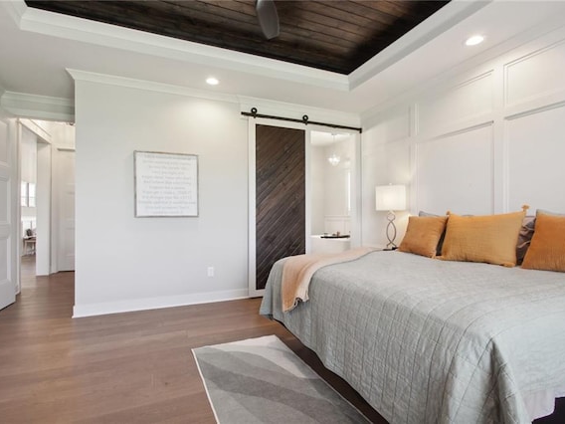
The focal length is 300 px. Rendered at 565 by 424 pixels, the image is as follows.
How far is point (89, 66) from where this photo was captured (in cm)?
294

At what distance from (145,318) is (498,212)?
11.4 ft

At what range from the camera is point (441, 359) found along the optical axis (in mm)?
1052

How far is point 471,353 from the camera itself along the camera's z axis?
3.23 ft

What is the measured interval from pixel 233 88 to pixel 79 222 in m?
2.23

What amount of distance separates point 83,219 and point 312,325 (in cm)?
264

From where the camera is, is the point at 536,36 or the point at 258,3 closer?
the point at 258,3

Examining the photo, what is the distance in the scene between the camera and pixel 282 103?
4.03m

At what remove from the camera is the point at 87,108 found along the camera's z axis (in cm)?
311

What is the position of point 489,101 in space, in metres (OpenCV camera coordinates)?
(1.91, -1.02, 2.80)

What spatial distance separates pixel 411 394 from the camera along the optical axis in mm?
1163

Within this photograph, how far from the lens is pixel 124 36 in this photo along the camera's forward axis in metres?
2.65

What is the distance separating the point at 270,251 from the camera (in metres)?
4.02

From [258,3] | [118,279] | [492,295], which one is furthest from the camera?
[118,279]

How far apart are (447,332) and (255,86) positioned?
10.5 feet

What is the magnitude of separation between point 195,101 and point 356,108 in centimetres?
221

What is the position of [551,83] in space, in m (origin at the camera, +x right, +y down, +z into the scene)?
(2.07, -0.99, 2.36)

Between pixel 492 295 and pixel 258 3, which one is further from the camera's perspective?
pixel 258 3

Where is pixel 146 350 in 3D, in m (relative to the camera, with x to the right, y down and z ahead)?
(-1.06, 1.08, 2.31)

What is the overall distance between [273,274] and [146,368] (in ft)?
3.67

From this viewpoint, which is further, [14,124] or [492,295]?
[14,124]

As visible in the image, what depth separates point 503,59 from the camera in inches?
106

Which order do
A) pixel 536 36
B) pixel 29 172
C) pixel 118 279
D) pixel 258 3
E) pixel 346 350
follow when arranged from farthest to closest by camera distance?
1. pixel 29 172
2. pixel 118 279
3. pixel 536 36
4. pixel 258 3
5. pixel 346 350
